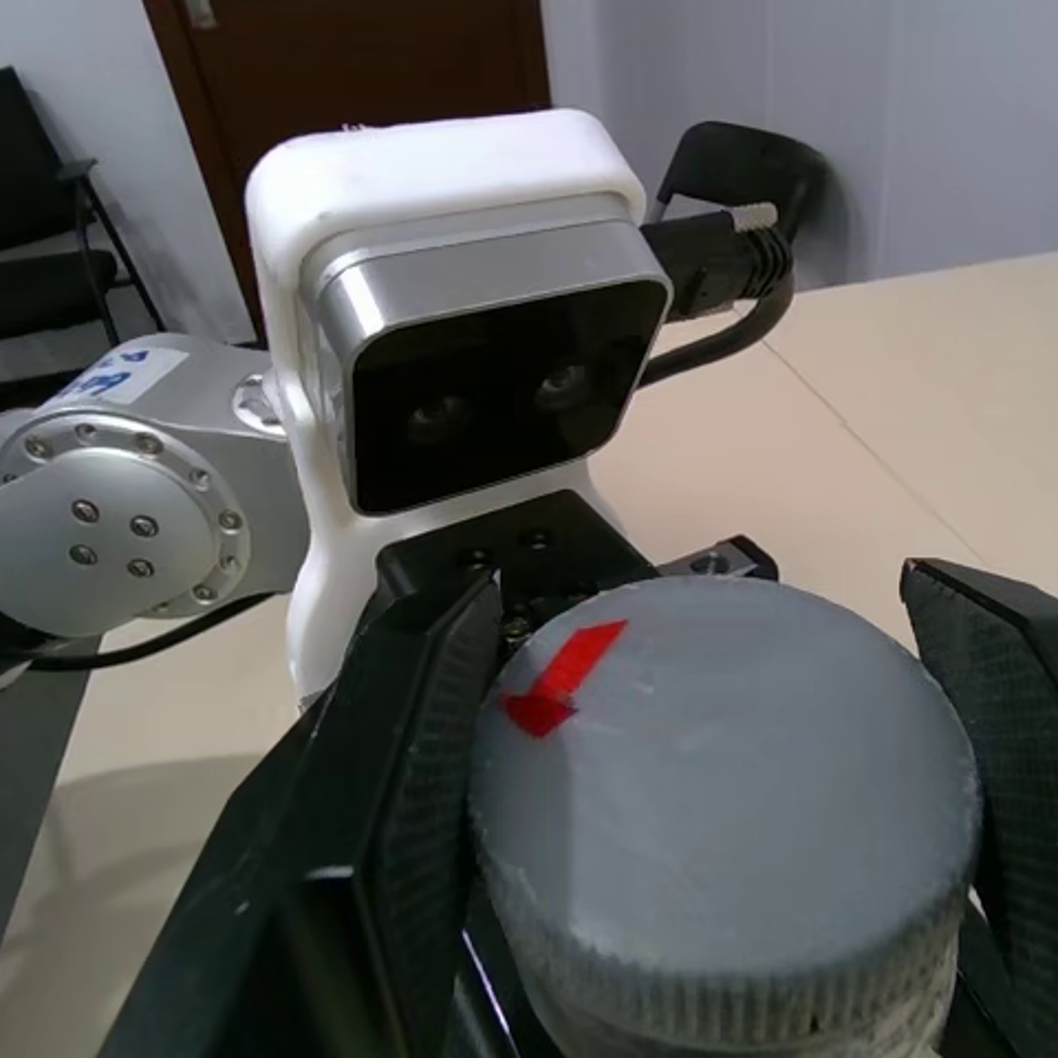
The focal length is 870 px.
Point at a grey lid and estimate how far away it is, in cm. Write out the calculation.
Position in the image: (730, 854)
Opposite edges: (472, 811), (977, 811)
Size in pixels = 977 - 472 = 505 px
Actual size ≈ 4.2 cm
Distance from the camera = focal length * actual size / size in pixels = 870 * 4.2 / 505 = 7.2 cm
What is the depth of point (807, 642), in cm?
8.6
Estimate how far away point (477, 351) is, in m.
0.102
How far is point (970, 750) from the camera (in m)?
0.077
